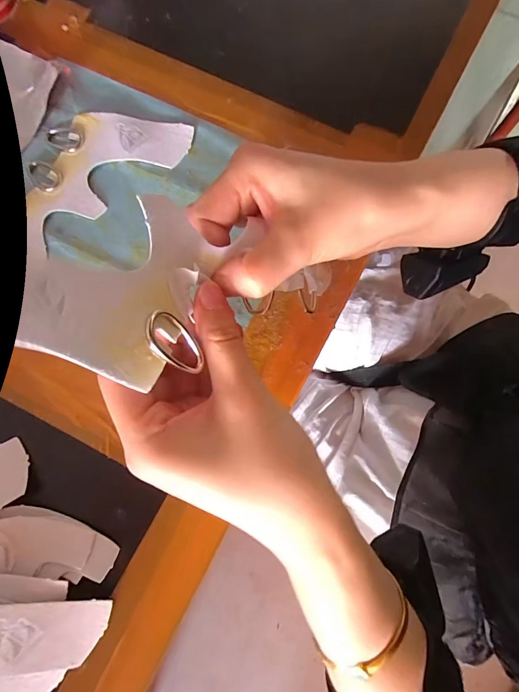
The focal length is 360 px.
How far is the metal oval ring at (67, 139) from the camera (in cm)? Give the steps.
Edges: (46, 139), (83, 139)
Real span ~ 2.9 cm
Span in the image = 83 - 46 = 37 px
Distance from the camera = focal length * real span / span in the image = 360 * 2.9 / 37 = 28.2 cm
